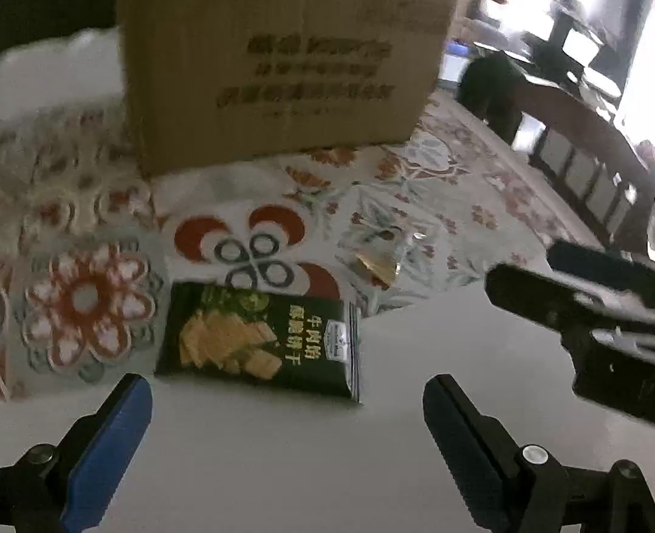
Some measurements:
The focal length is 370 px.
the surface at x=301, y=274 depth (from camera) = 0.199 m
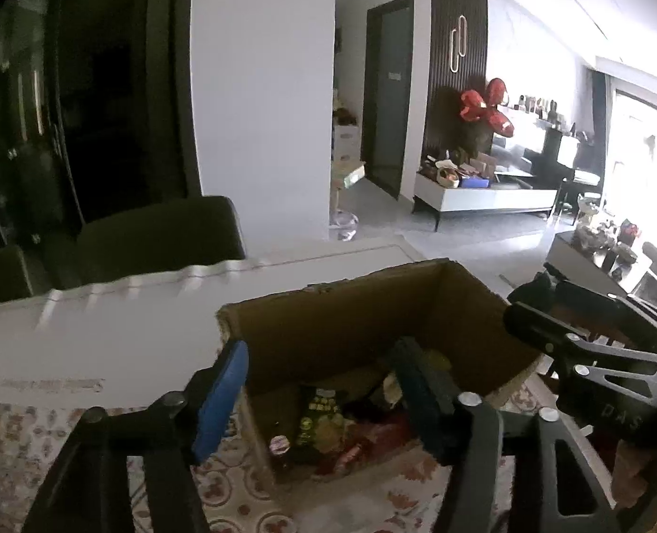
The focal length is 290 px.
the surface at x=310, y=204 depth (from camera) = 1.396 m
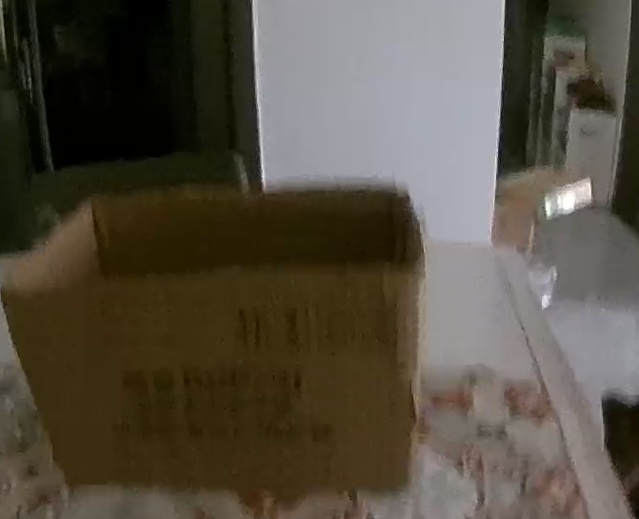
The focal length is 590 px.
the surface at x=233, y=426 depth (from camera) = 0.321 m
